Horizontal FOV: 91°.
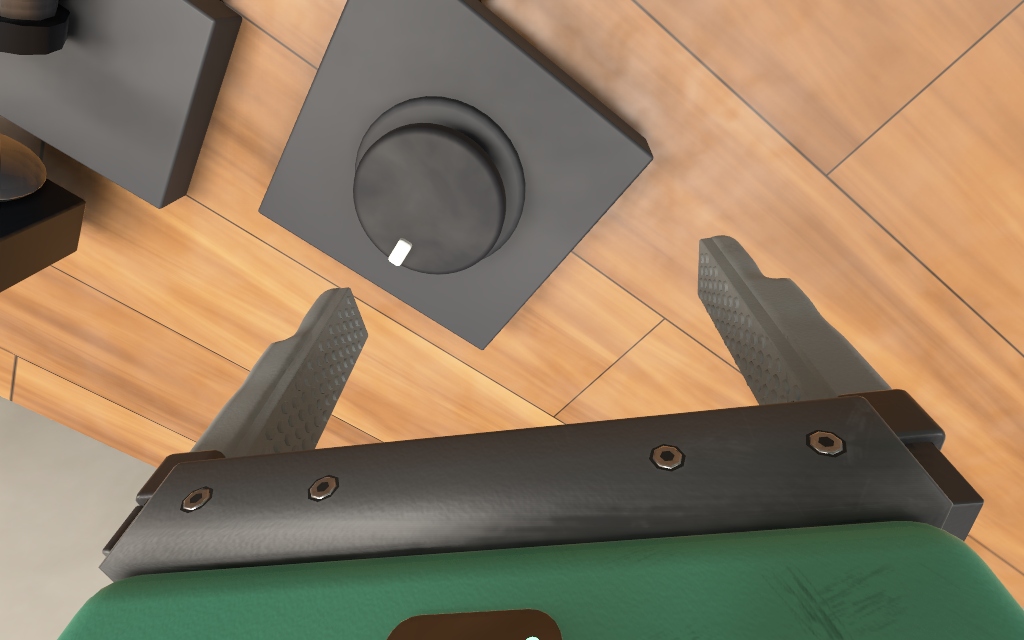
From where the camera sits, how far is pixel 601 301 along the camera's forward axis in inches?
15.30

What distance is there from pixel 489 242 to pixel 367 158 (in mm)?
79

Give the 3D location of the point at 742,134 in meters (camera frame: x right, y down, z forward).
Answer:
(0.142, -0.114, 0.311)

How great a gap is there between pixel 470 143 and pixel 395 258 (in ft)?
0.261

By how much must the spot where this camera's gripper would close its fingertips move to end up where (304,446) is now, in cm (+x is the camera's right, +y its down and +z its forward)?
(-5.5, 4.1, -3.8)

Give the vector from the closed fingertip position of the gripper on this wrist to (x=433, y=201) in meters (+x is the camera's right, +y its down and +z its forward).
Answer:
(-0.046, -0.055, 0.113)

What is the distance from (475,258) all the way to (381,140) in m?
0.081

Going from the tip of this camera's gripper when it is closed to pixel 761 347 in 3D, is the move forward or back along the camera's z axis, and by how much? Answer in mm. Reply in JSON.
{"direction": "back", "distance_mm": 54}

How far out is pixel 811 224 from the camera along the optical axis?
33.8cm

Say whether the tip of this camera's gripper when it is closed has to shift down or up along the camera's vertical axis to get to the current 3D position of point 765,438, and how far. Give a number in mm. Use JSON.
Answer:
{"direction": "down", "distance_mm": 26}

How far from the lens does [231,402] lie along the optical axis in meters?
0.120

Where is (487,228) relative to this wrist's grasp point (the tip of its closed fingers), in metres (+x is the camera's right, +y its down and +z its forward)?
(-0.017, -0.042, 0.119)

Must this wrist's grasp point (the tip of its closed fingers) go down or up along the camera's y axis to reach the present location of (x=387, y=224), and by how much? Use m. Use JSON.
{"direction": "up", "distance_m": 0.045}

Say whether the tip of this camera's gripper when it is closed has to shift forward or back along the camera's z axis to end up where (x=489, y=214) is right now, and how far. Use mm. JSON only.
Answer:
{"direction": "forward", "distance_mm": 114}

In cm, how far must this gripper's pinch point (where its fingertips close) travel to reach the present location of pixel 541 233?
16.2

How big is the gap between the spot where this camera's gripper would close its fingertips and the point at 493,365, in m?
0.276

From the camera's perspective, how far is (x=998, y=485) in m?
0.451

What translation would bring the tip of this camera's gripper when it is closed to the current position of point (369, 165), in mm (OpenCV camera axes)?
(-80, -73, 105)

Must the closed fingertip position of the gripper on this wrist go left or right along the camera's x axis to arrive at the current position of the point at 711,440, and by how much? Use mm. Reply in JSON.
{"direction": "right", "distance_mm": 25}

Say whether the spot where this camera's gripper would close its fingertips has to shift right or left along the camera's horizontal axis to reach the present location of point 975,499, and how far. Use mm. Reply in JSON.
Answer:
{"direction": "right", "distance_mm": 62}
